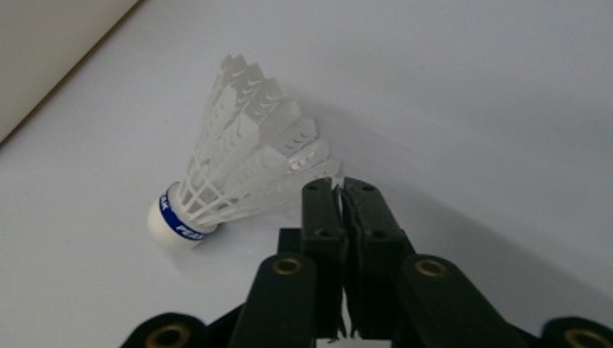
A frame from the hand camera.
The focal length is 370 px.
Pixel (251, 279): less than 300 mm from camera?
Yes
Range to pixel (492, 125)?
137 mm
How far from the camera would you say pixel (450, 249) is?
122 mm
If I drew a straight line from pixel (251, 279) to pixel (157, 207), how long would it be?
47 mm
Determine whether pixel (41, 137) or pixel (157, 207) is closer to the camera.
Pixel (157, 207)
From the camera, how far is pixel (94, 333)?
159 mm
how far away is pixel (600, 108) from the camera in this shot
127 mm
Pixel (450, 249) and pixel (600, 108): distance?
71 mm
